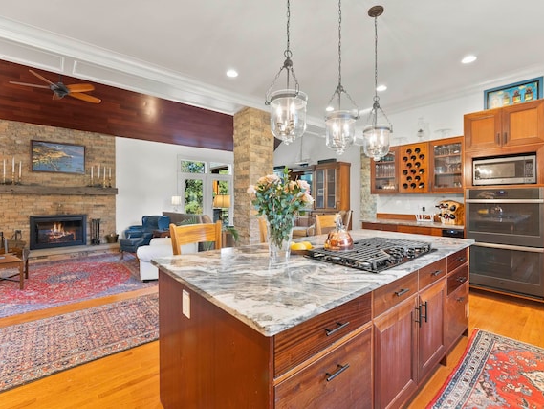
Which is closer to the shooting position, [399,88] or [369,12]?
[369,12]

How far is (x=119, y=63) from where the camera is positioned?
131 inches

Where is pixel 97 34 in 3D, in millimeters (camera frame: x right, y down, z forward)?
(-1766, -1713, 2872)

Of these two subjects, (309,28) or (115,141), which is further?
(115,141)

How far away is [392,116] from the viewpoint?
481 centimetres

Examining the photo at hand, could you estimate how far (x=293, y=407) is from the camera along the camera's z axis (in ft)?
2.95

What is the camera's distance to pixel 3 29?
106 inches

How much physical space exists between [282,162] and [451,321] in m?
7.57

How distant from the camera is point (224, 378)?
106cm

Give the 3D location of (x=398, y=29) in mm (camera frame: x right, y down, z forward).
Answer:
(1229, -1699, 2665)

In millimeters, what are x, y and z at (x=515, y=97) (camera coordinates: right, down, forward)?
(3180, -1394, 3527)

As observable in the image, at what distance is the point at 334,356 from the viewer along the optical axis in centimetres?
104

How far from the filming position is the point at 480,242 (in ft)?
10.9

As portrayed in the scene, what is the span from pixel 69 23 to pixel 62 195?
4.87m

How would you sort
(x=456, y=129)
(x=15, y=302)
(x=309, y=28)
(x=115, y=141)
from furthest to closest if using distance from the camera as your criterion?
1. (x=115, y=141)
2. (x=456, y=129)
3. (x=15, y=302)
4. (x=309, y=28)

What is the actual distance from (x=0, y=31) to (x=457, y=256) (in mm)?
4483

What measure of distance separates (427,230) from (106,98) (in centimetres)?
639

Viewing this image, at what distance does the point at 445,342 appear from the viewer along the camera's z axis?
1.91m

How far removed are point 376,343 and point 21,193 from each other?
24.2 feet

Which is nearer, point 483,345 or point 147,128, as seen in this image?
point 483,345

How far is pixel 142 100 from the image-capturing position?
6.00m

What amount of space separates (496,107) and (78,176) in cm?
802

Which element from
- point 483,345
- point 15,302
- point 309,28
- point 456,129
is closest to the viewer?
point 483,345
